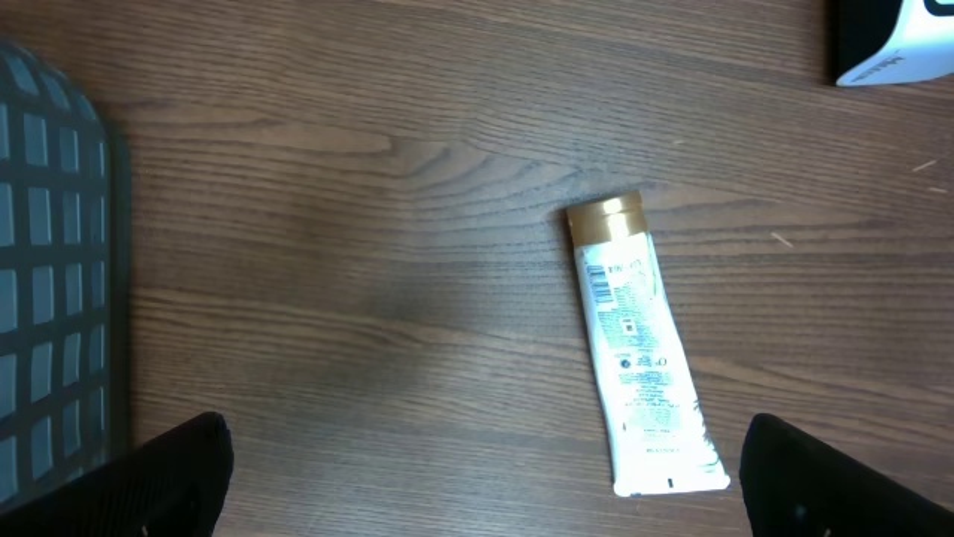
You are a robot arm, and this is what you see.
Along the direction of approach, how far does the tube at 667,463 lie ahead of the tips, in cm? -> 15.9
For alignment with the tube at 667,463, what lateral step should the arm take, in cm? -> right by 12.4
